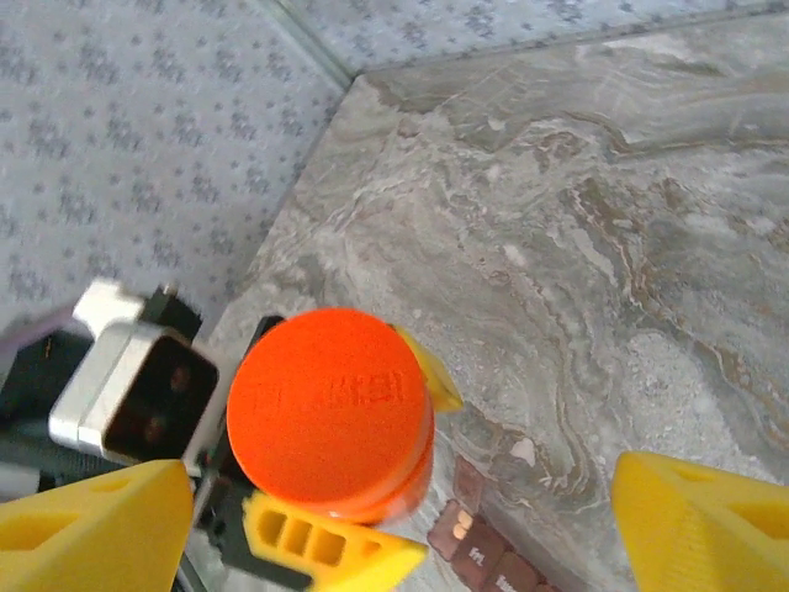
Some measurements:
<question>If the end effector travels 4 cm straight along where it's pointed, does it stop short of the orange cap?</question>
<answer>No.</answer>
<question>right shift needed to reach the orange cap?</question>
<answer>No.</answer>
